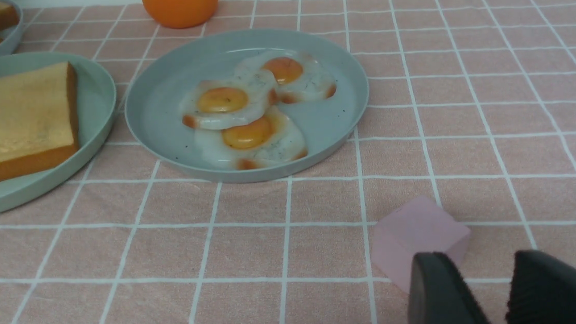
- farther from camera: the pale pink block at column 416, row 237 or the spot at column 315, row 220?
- the spot at column 315, row 220
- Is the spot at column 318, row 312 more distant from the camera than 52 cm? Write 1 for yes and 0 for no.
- 0
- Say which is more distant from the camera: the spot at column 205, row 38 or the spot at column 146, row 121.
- the spot at column 205, row 38
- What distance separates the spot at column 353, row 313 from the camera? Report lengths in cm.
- 24.3 cm
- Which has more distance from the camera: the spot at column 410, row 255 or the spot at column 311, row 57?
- the spot at column 311, row 57
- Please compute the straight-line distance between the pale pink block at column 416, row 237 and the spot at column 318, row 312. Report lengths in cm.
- 6.5 cm
